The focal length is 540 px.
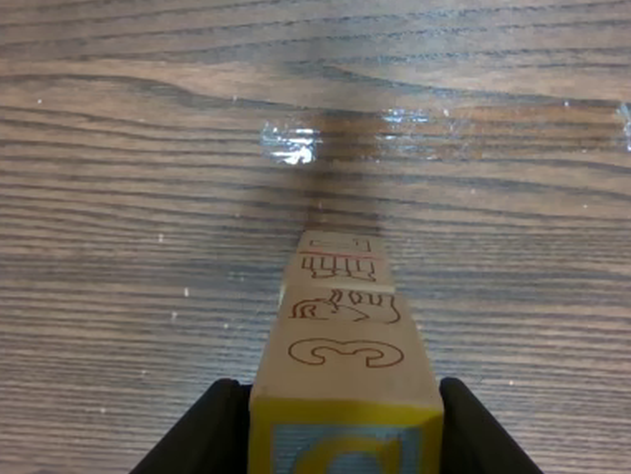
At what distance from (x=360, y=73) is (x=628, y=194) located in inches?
4.16

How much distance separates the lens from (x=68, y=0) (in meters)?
0.185

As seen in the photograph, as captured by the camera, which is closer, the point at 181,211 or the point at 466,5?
the point at 466,5

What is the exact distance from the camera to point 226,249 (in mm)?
202

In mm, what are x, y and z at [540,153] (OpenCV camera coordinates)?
(80, -30, 189)

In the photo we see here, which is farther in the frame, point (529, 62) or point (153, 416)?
point (153, 416)

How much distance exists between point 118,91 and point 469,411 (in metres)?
0.165

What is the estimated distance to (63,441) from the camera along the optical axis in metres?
0.223

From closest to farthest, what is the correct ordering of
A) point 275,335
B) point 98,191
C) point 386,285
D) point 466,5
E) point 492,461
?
1. point 492,461
2. point 275,335
3. point 386,285
4. point 466,5
5. point 98,191

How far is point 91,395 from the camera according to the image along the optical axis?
0.218m

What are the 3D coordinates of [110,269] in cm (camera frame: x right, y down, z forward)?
(-7.8, 1.2, 20.6)

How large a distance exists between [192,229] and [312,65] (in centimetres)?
7.4

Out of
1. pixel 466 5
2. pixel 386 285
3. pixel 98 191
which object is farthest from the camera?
pixel 98 191

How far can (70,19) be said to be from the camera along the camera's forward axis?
18.7 cm

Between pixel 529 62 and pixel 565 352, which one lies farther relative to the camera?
pixel 565 352

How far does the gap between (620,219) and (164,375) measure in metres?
0.182

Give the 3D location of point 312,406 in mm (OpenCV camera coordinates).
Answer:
(0, 25, 81)

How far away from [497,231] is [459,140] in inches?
1.43

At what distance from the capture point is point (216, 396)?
0.278 ft

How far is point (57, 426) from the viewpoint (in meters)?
0.222

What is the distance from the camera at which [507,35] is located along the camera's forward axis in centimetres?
18.0

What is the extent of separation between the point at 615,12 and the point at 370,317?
0.466 ft

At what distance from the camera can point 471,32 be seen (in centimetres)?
18.1
